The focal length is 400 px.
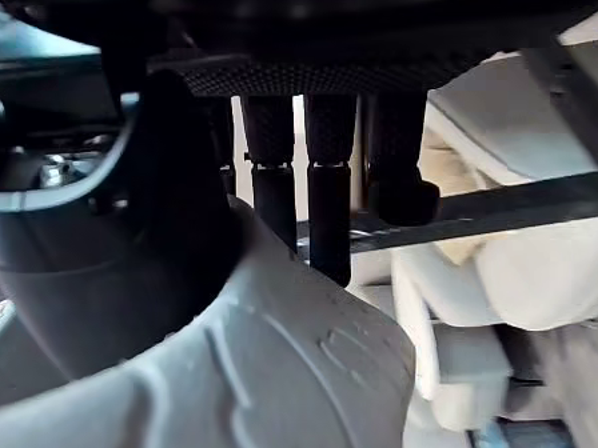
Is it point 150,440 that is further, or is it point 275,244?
point 275,244

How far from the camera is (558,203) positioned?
25.4 centimetres

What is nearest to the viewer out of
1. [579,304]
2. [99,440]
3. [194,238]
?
[99,440]

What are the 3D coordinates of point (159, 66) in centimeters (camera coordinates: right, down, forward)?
(-2.2, -2.4, 6.0)

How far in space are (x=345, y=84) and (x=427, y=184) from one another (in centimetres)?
6.0

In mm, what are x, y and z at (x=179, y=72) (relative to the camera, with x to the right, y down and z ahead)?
(-19, -24, 63)

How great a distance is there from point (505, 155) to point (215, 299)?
0.70 meters

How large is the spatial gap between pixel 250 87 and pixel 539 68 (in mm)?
362

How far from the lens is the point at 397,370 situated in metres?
0.08

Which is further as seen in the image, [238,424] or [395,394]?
[395,394]

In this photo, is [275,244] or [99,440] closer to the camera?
[99,440]

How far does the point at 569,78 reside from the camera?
0.32 m

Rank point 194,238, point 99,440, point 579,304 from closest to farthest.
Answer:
1. point 99,440
2. point 194,238
3. point 579,304

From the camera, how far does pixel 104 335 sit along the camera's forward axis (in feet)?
0.22

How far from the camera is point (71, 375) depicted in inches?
2.94

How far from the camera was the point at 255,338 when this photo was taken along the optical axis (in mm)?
67

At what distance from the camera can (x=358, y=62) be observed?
6.4cm

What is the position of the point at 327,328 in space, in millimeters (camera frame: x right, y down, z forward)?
(5, 20, 77)

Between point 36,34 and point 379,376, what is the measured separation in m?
0.08

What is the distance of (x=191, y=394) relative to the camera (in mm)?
56

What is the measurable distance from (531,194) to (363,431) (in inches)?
9.68

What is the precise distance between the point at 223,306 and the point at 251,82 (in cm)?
4.0

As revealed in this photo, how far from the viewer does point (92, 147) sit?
0.06 meters
